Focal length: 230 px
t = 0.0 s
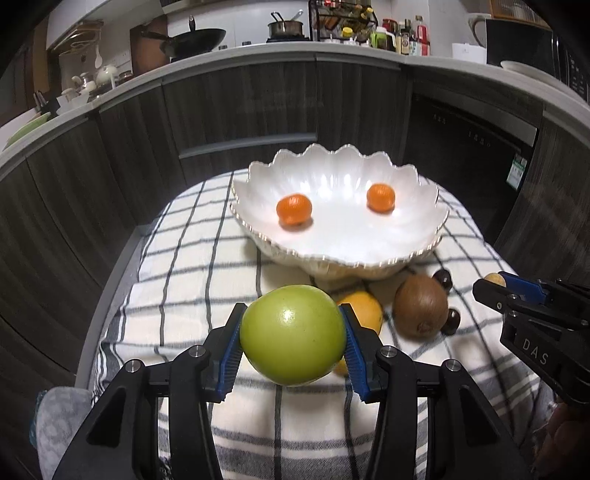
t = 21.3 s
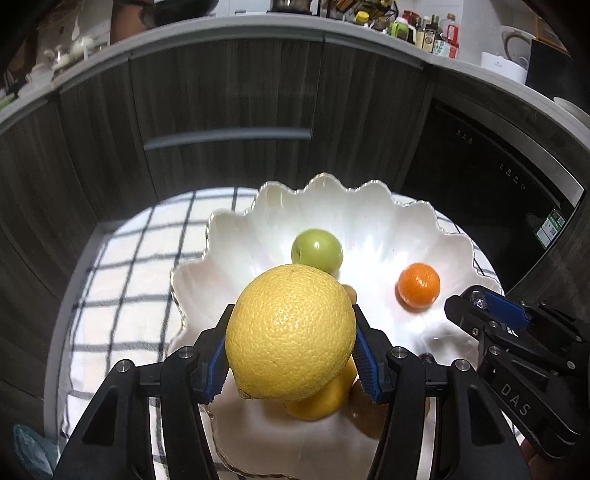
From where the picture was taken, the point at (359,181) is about 85cm away.
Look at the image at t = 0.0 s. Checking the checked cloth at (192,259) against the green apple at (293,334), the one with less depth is the green apple.
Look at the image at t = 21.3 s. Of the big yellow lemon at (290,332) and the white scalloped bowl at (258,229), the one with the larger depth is the white scalloped bowl.
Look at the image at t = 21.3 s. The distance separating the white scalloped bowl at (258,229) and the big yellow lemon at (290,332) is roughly 15cm.
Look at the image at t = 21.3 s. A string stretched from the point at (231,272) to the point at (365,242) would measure 15cm.
